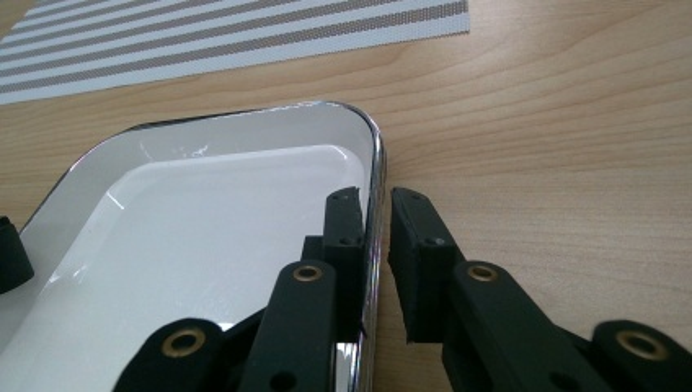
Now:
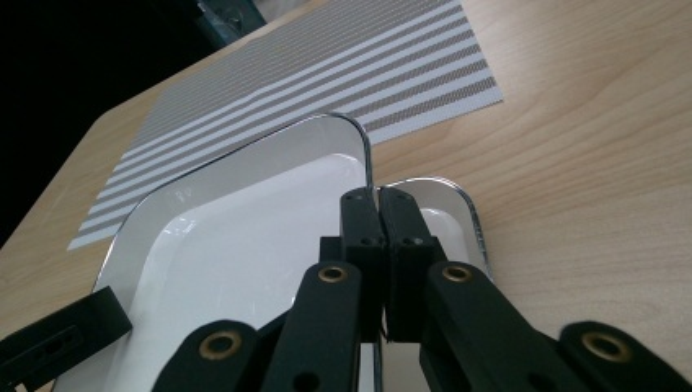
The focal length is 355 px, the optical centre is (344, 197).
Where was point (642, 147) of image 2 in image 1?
[599, 118]
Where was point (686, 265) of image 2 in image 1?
[597, 258]
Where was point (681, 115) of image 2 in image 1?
[652, 88]
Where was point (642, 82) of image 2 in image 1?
[625, 41]
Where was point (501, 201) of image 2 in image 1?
[430, 149]
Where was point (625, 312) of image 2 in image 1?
hidden
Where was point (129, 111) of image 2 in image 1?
out of view
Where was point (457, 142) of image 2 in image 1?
[404, 71]
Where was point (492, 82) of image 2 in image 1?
[463, 7]
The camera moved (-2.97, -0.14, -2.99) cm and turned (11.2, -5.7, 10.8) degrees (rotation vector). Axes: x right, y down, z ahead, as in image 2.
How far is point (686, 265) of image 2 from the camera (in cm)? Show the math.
Same point in image 1: (597, 258)
Lens distortion: small
With the camera's turn undone = (597, 258) rotated by (-11.2, 5.7, -10.8) degrees = (682, 281)
Shift in y = 281 - 265 = 16 px
Pixels from centre = 281 - 197 = 84 px
Depth = (focal length * move down - pixels from centre * move ahead) / shift = (355 * (-0.14) - 84 * (-2.99)) / 16 = (-49.7 - (-251.16)) / 16 = 201.46 / 16 = 12.6 cm
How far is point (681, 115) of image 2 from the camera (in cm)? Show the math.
Same point in image 1: (652, 88)
Lens distortion: small
With the camera's turn undone = (652, 88) rotated by (-11.2, 5.7, -10.8) degrees = (678, 94)
Shift in y = 94 - 115 = -21 px
Pixels from centre = 94 - 197 = -103 px
Depth = (focal length * move down - pixels from centre * move ahead) / shift = (355 * (-0.14) - (-103) * (-2.99)) / (-21) = (-49.7 - 307.97) / (-21) = -357.67 / (-21) = 17.0 cm
